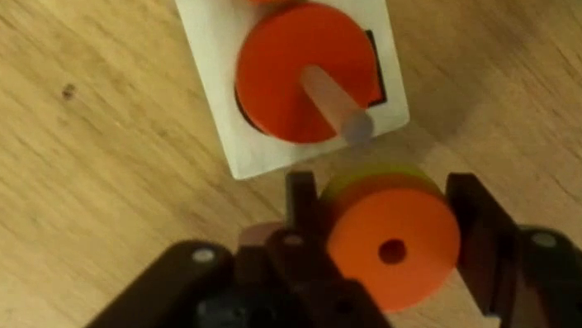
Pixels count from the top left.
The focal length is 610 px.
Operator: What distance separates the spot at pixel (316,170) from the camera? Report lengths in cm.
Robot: 18.6 cm
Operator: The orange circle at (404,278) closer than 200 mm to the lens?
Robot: yes
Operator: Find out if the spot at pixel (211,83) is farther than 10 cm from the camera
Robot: yes
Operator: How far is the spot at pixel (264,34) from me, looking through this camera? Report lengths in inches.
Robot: 5.8 in
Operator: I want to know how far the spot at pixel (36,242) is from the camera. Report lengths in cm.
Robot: 17.7 cm
